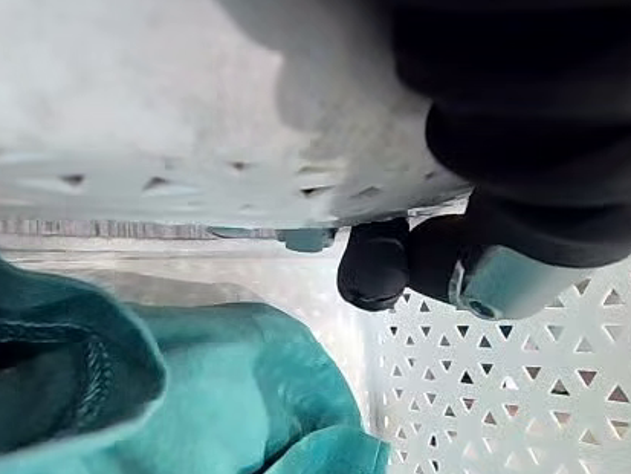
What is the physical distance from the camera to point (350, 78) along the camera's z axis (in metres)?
0.065

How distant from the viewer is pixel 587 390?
0.146 m

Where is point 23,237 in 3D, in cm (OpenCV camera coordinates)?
(-9.4, 0.0, 15.1)

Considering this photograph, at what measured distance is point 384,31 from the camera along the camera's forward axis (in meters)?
0.059

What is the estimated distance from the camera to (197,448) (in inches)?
6.10

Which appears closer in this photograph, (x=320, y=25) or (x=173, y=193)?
(x=320, y=25)

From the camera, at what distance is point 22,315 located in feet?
0.379

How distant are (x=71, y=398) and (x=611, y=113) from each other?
13.0cm

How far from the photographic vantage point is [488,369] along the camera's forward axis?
0.585 feet

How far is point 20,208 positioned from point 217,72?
0.048m

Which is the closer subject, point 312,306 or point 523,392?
point 523,392

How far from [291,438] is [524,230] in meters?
0.146

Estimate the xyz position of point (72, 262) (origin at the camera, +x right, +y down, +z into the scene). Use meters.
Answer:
(-0.083, 0.008, 0.160)

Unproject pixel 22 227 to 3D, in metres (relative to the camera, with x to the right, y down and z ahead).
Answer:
(-0.093, -0.003, 0.149)

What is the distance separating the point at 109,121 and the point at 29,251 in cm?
11.2

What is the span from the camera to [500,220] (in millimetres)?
83

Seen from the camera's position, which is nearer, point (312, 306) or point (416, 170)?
point (416, 170)

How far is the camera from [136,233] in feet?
0.559

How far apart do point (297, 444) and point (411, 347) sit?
6.7 cm

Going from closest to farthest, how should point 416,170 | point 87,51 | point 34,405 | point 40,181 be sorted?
1. point 87,51
2. point 40,181
3. point 416,170
4. point 34,405

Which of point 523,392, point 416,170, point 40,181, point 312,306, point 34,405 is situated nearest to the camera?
point 40,181

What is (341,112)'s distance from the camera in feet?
0.232

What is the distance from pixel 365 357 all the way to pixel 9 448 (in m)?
0.157
